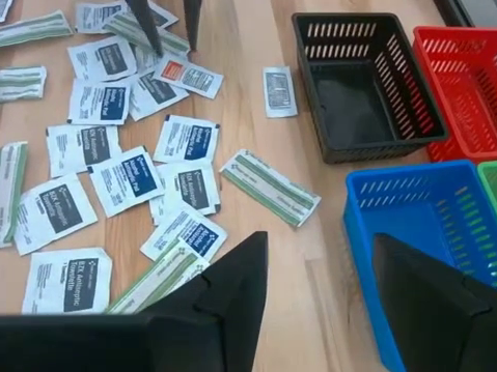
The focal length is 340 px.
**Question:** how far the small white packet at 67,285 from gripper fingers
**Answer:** ~22.2 cm

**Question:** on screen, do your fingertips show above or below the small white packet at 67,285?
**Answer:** above

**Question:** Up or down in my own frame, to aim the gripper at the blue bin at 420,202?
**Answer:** down

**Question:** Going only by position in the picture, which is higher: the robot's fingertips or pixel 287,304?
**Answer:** the robot's fingertips

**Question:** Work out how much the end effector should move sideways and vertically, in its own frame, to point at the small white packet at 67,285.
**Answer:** left: 17.0 cm, down: 9.6 cm

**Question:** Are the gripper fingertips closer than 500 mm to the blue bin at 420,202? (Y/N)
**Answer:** Y

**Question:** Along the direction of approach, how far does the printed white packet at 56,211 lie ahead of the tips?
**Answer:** ~14.4 cm

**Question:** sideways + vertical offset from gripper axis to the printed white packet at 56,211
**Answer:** left: 19.3 cm, down: 5.5 cm

